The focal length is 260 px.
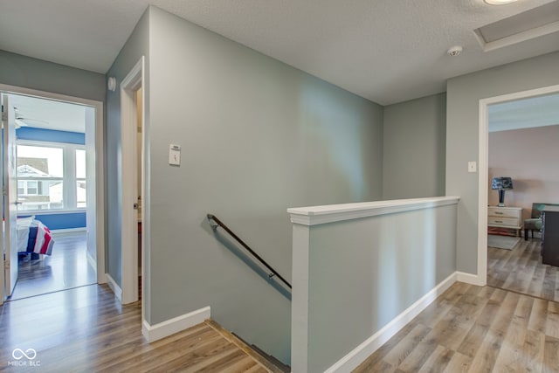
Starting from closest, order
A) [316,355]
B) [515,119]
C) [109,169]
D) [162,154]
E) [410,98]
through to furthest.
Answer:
1. [316,355]
2. [162,154]
3. [109,169]
4. [410,98]
5. [515,119]

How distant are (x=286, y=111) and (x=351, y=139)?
129 cm

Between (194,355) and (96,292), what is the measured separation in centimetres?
171

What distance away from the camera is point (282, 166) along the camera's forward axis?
276 centimetres

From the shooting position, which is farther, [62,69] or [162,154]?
[62,69]

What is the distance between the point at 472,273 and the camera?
296 centimetres

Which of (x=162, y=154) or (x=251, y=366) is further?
(x=162, y=154)

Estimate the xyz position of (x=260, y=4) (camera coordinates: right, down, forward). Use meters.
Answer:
(-0.13, -1.30, 1.87)

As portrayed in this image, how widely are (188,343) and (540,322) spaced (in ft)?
9.12

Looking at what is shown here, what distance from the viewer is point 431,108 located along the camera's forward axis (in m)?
3.72

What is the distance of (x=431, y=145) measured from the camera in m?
3.72

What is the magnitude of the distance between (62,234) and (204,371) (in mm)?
6361

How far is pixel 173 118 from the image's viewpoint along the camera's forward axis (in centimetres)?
195

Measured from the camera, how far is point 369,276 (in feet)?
5.60

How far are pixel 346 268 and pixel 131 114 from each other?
2304 mm

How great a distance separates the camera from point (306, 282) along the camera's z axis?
4.39ft

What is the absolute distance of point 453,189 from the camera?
3.08 m

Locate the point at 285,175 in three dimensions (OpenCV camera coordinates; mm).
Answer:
(61, -121, 2787)

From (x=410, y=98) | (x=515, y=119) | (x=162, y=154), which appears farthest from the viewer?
(x=515, y=119)

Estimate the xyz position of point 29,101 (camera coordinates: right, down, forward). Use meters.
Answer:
(-3.80, -1.29, 3.96)

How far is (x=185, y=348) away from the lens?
178 cm

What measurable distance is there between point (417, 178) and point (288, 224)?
89.9 inches

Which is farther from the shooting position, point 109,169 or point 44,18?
point 109,169
